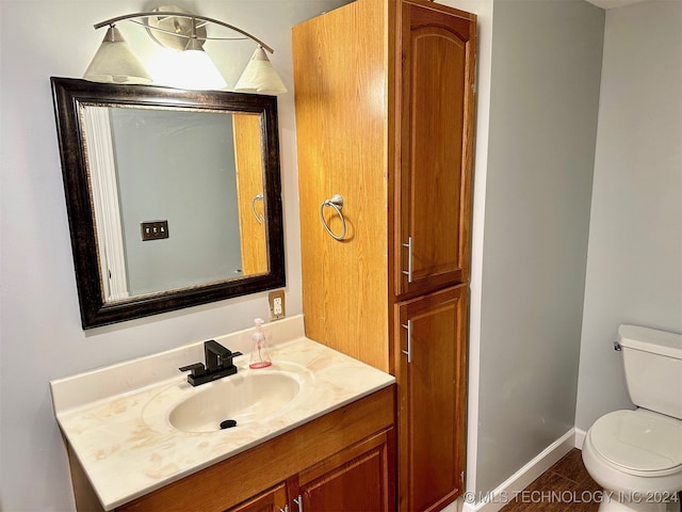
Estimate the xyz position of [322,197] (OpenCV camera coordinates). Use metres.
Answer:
(-0.07, -0.22, 1.78)

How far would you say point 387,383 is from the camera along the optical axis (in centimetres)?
162

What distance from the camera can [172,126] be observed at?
61.5 inches

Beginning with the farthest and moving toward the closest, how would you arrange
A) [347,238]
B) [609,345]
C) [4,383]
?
[609,345] → [347,238] → [4,383]

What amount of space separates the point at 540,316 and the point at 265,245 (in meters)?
1.30

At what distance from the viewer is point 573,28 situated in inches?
80.3

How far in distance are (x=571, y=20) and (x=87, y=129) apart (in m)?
1.95

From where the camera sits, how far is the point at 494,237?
1.85 metres

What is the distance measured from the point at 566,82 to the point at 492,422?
4.95 ft

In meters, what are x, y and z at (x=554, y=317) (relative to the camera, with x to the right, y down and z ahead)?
(1.03, 0.29, 2.27)

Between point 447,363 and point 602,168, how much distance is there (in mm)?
1298

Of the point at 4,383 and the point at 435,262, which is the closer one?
the point at 4,383

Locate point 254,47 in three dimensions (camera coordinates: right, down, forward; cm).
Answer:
(-32, -76, 172)

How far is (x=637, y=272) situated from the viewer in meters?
2.28

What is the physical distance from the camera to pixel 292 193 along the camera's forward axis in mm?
1896

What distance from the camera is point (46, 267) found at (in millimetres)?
1384

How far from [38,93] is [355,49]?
950mm

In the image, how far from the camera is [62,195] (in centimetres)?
138

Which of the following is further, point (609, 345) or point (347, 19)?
point (609, 345)

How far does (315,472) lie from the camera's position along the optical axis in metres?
1.47

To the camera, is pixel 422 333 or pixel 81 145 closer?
pixel 81 145

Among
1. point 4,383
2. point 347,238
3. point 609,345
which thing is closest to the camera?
point 4,383

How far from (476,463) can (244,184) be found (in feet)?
4.96
